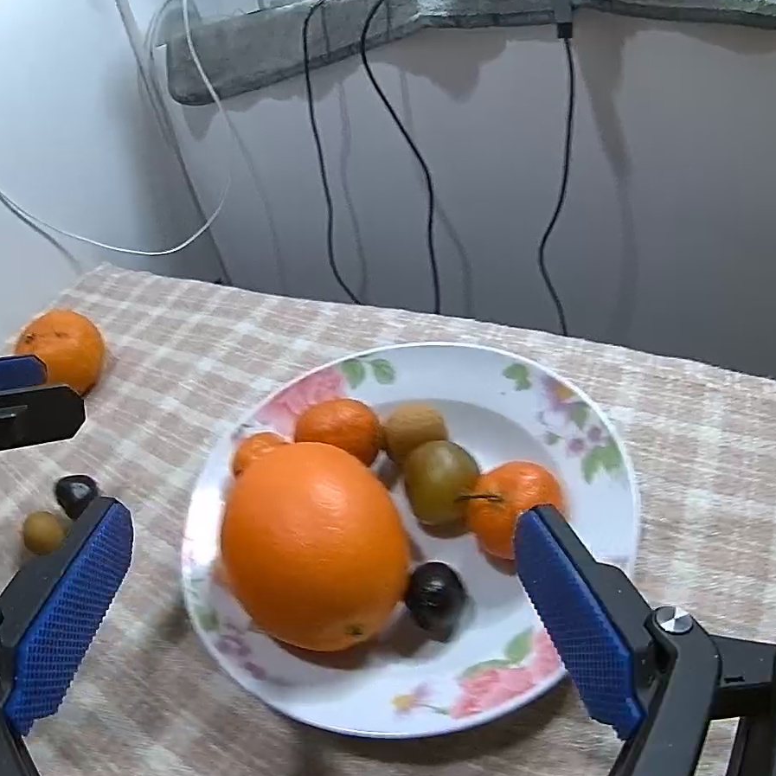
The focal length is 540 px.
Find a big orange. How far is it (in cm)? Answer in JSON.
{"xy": [313, 541], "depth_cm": 15.4}
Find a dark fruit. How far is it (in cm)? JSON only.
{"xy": [438, 595], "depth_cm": 16.7}
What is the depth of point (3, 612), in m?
0.070
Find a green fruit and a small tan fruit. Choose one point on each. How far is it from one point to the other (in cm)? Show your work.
Green fruit: pixel (438, 474), depth ≈ 20.0 cm
Small tan fruit: pixel (413, 423), depth ≈ 22.4 cm
Difference in the image plane ≈ 1.8 cm
Depth difference = 22.4 − 20.0 = 2.4 cm
Distance = √(difference in the image plane² + depth difference²) = √(1.8² + 2.4²) = 3.0 cm
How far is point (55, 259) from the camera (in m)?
0.504
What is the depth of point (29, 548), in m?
0.243
